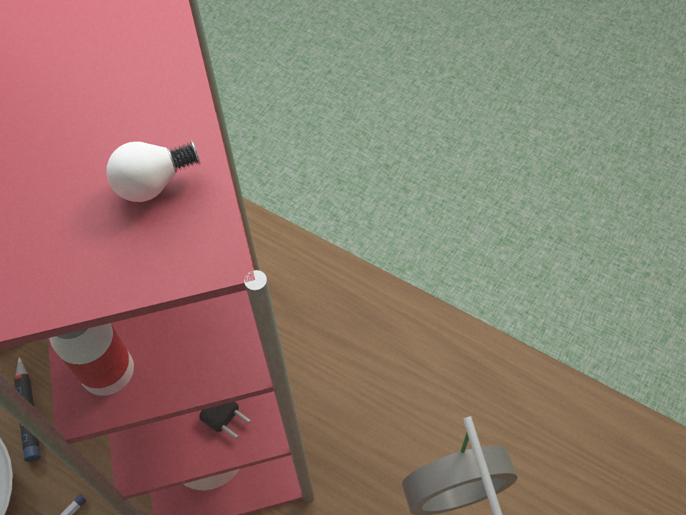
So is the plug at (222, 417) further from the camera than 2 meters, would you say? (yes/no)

No

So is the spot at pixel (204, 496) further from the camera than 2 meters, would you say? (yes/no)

No

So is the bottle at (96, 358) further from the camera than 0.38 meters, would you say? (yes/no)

Yes

